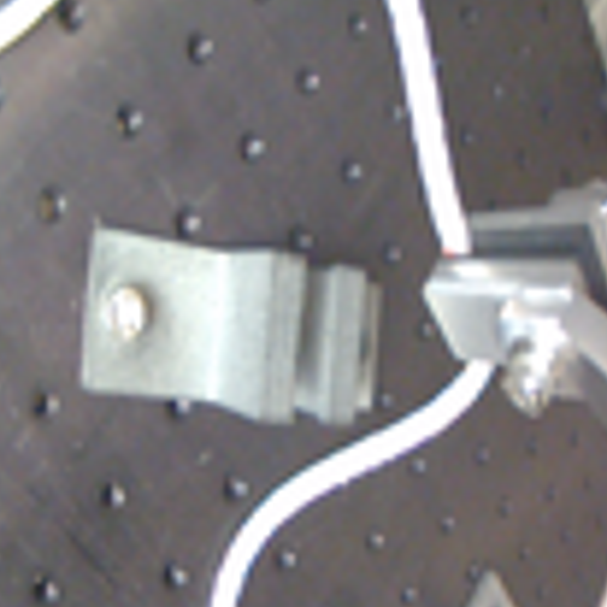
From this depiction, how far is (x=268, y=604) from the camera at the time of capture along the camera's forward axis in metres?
0.18

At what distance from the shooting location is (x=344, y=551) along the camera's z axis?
194 millimetres

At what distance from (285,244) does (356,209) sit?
27 millimetres

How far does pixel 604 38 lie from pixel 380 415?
1.422 ft

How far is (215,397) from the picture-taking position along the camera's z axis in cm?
16.3

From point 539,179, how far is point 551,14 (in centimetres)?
5.7

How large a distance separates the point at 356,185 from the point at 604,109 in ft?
0.52

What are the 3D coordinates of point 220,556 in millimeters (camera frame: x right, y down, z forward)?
(-23, 53, 169)

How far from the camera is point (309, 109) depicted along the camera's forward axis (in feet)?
0.59

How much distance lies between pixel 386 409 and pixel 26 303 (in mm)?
114

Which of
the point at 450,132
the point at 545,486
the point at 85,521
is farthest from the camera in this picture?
the point at 545,486

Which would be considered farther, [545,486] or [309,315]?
[545,486]

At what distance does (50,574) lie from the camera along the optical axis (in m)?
0.14

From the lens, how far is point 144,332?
0.15 meters

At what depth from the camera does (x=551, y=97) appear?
0.25m

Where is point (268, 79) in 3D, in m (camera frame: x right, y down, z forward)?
(-0.010, -0.047, 0.173)

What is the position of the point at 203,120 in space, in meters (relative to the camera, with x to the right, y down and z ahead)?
(-0.027, -0.036, 0.163)

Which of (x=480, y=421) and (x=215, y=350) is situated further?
(x=480, y=421)

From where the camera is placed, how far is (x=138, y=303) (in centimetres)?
14.7

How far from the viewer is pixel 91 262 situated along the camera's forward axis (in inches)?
5.78

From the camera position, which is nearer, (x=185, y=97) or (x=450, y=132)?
(x=185, y=97)

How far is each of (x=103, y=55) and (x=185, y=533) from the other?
9.6 centimetres

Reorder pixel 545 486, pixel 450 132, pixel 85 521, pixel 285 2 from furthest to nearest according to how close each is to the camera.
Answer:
pixel 545 486 → pixel 450 132 → pixel 285 2 → pixel 85 521
